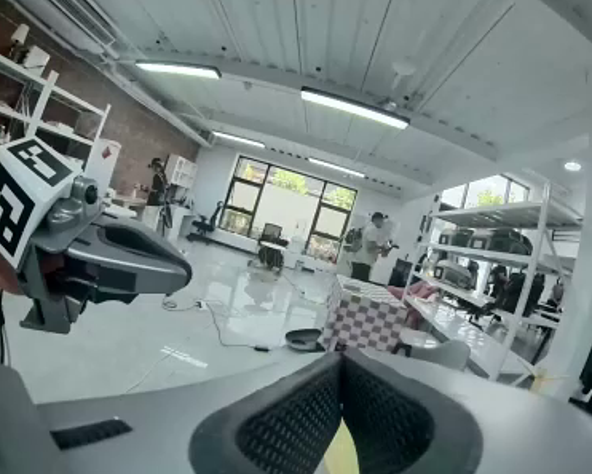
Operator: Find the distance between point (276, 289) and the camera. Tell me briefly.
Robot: Somewhere near 4.13m.
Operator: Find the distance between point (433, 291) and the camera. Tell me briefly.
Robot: Somewhere near 3.45m.
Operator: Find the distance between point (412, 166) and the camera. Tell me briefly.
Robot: Somewhere near 4.04m.
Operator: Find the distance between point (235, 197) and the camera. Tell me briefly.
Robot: Somewhere near 5.67m.
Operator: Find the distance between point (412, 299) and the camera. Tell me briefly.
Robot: Somewhere near 2.86m.
